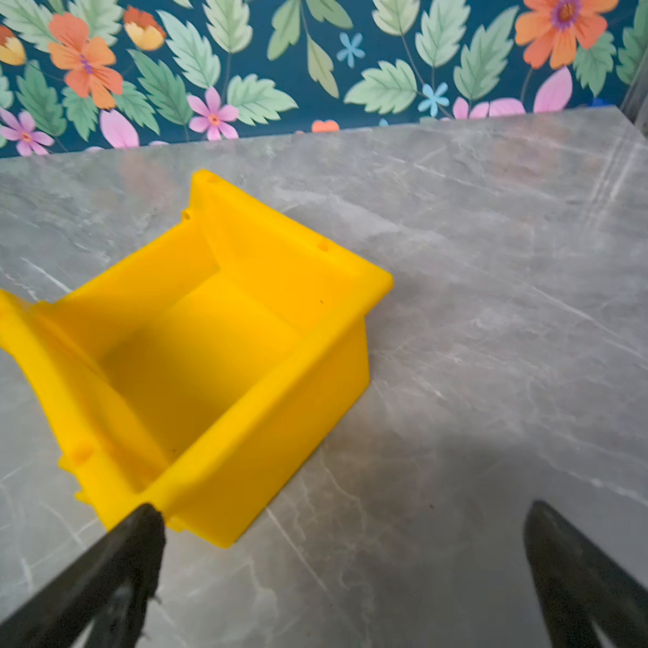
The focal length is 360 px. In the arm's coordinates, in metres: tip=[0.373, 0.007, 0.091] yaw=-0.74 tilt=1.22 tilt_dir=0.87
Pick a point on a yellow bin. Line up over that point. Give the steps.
Yellow bin: at (194, 368)
Going straight down, the gripper lands at: (346, 577)
Offset right in the image: about -0.088 m
Offset up in the image: about 0.101 m
Image right, in the arm's axes = (cos(yaw), sin(yaw)) = (cos(-0.74), sin(-0.74)) = (0.738, -0.674)
Image up, in the arm's axes = (-sin(yaw), cos(yaw)) = (0.674, 0.738)
Move = offset right * image right + offset up * image up = -0.088 * (0.738, -0.674) + 0.101 * (0.674, 0.738) = (0.003, 0.134) m
New position = tip + move = (0.373, 0.007) + (0.003, 0.134) = (0.376, 0.141) m
Length of the move = sqrt(0.003^2 + 0.134^2) = 0.134 m
Already lined up (within 0.02 m)? 0.134 >= 0.02, so no
